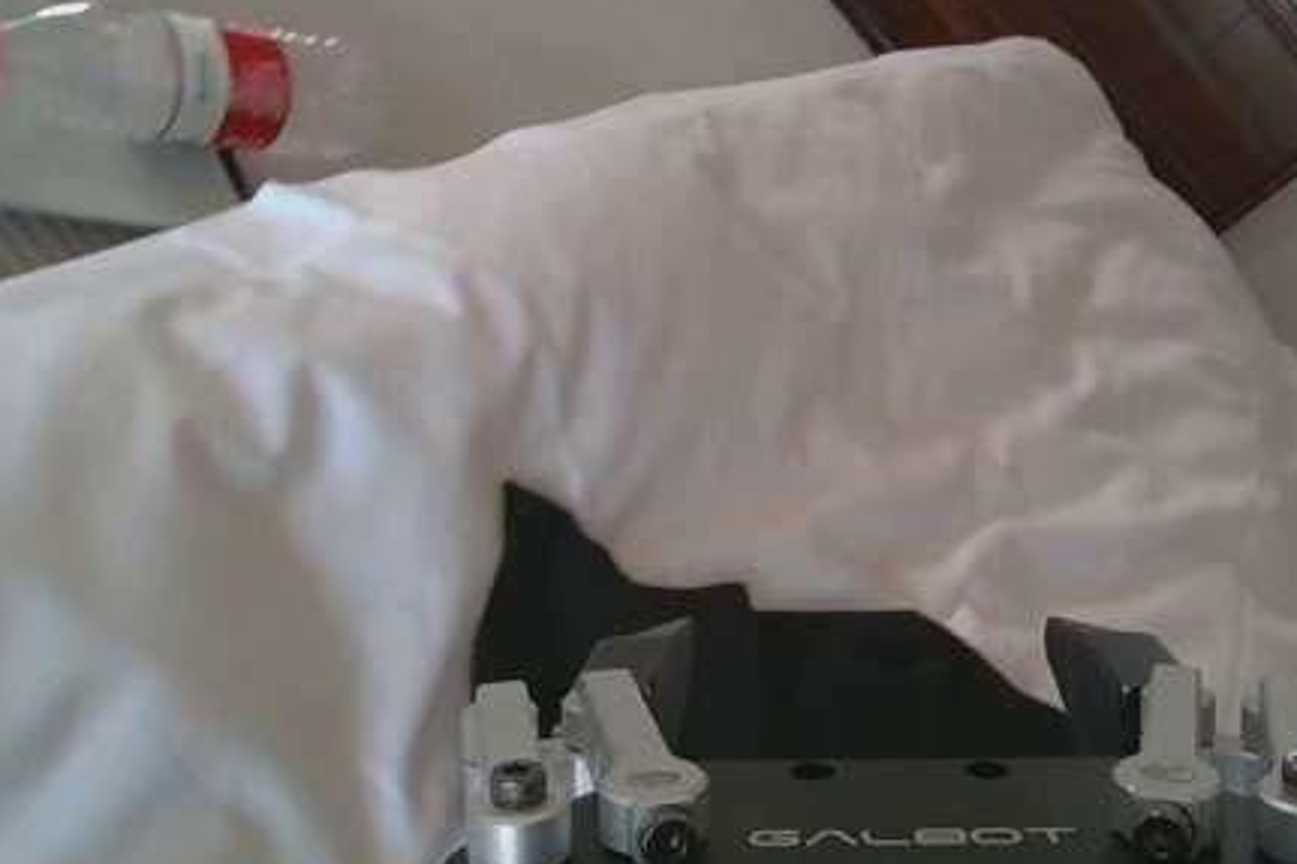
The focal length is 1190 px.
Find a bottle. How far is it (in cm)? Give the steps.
Pixel: (148, 76)
Edge pixels: (137, 139), (151, 11)
Size in pixels = sqrt((151 - 137)^2 + (139 - 11)^2) = 129 px
Physical size ≈ 6.1 cm
Depth = focal length * physical size / size in pixels = 1190 * 6.1 / 129 = 56.3 cm
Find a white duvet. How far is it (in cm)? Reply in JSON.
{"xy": [871, 332], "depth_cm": 65.1}
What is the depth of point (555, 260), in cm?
41.0
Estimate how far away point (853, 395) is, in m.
0.61
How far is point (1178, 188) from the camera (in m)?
3.06
